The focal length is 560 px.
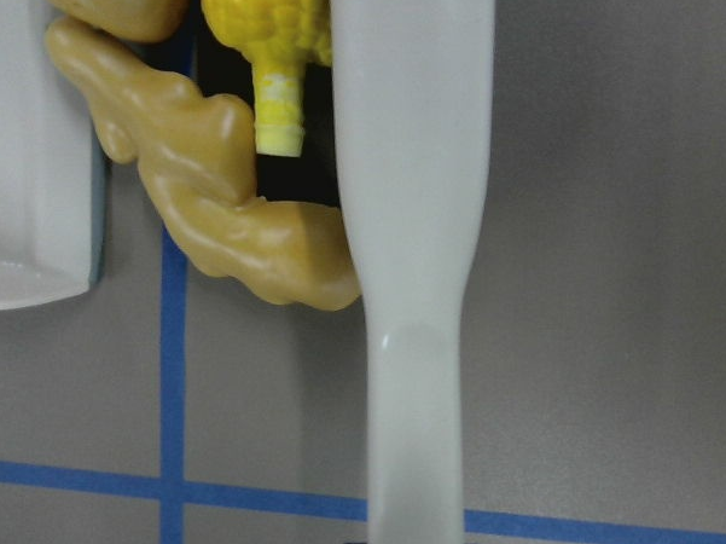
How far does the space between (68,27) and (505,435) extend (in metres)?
0.211

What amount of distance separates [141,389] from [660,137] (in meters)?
0.219

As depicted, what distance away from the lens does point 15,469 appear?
9.33 inches

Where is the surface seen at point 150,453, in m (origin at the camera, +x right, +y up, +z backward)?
(-0.088, -0.075, -0.231)

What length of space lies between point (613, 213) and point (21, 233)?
223 mm

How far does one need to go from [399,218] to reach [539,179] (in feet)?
0.334

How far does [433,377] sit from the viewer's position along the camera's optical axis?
0.123m

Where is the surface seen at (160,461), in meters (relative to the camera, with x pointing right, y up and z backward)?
(-0.084, -0.078, -0.232)

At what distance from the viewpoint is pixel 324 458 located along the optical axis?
0.744 feet

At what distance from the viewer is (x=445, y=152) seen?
117 mm

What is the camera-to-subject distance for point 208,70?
0.663 ft

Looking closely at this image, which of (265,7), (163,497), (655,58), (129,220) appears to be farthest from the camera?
(163,497)

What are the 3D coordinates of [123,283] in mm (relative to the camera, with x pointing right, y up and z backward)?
(-93, -4, -219)

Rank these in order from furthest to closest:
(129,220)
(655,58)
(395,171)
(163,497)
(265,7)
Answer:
(163,497) > (129,220) > (655,58) > (265,7) > (395,171)

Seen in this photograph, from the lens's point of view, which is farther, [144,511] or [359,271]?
[144,511]

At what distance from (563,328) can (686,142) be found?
0.079 metres

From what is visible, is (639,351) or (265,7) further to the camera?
(639,351)

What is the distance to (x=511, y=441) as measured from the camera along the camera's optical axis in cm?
22.1

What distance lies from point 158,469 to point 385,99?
0.188 m

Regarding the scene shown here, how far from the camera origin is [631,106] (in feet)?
0.642

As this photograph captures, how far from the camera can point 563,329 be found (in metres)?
0.211

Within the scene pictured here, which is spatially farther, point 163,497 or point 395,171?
point 163,497

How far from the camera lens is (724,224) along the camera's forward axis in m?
0.201
